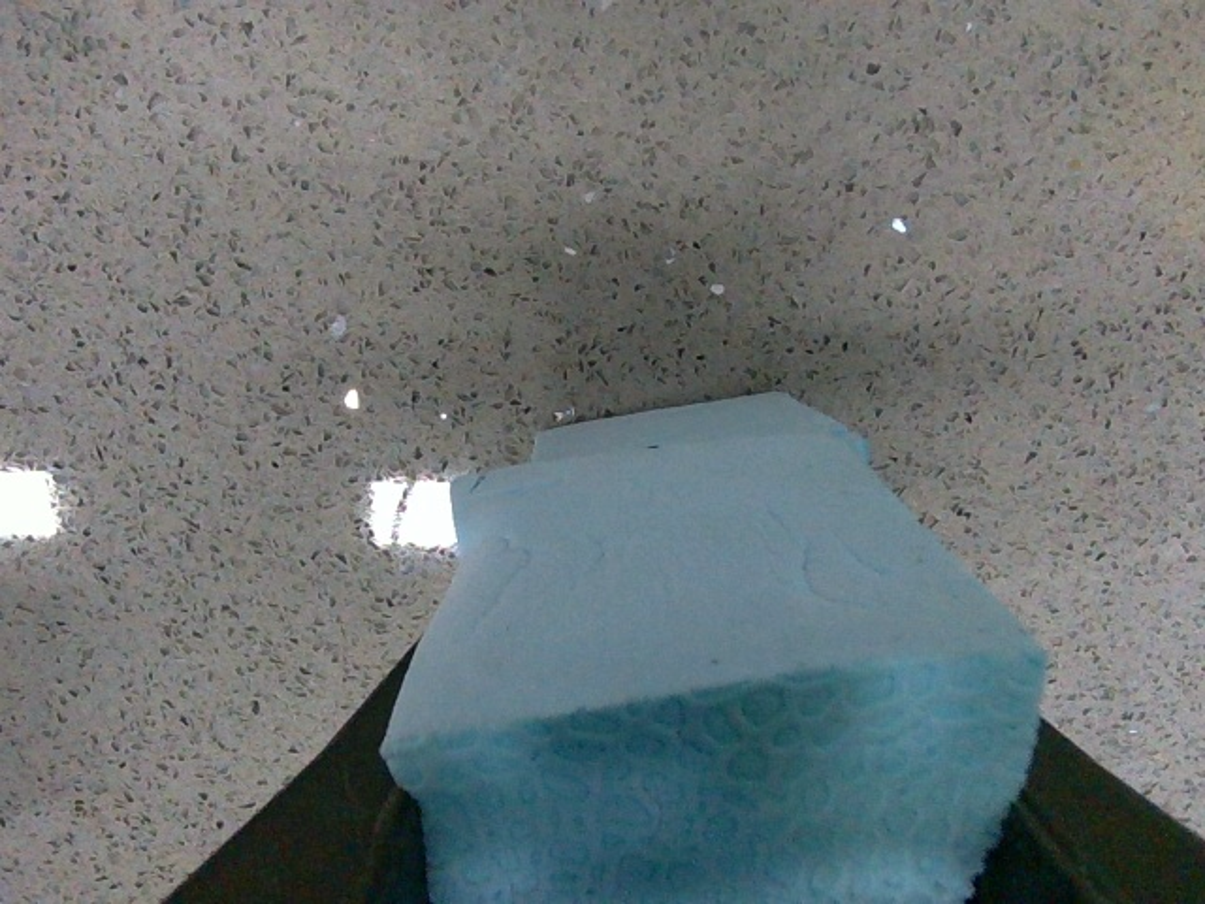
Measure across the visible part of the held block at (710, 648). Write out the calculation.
Real size ≈ 5.2 cm
Edges: (418, 648), (1040, 648)
Apparent size = 1040 - 418 = 622 px
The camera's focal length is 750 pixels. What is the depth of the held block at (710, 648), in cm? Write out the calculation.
Depth = focal length · real size / apparent size = 750 · 5.2 / 622 = 6.3 cm
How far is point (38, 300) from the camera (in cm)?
17.1
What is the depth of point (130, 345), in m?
0.174
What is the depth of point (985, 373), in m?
0.182
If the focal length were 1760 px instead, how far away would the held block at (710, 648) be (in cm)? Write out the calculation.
Depth = focal length · real size / apparent size = 1760 · 5.2 / 622 = 14.7 cm
